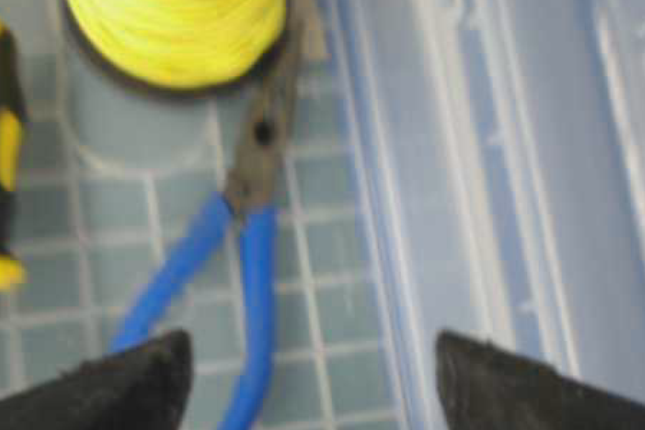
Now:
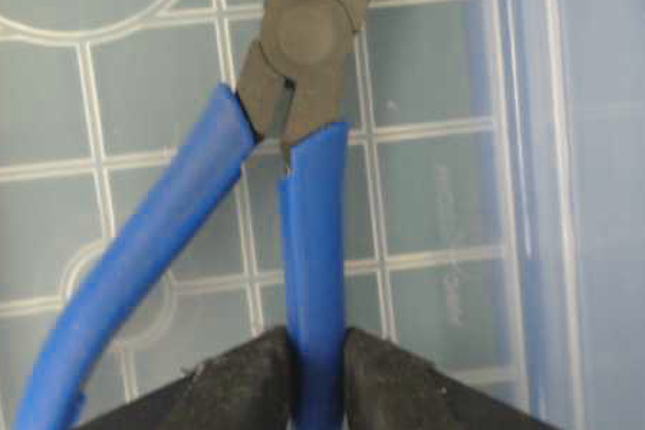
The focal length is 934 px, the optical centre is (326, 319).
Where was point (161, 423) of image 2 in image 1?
on the gripper
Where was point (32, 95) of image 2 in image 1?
[122, 203]
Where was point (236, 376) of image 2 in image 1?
on the gripper
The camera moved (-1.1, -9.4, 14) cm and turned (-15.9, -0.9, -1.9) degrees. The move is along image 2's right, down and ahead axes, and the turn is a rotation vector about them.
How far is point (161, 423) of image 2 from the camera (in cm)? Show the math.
Match in image 1: it moves with the camera, so can't triangulate
Depth by eye: about 10.4 cm
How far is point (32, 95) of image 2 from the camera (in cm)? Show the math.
Match in image 1: (122, 203)
Lens distortion: small
With the camera's turn undone = (122, 203) rotated by (15.9, 0.9, 1.9) degrees = (131, -83)
Disparity in y = -83 - 95 = -178 px
Pixels from centre = -83 - 319 = -402 px
Depth = (focal length * move down - pixels from centre * move ahead) / disparity = (934 * (-9.4) - (-402) * 14) / (-178) = (-8779.6 - (-5628)) / (-178) = -3151.6 / (-178) = 17.7 cm
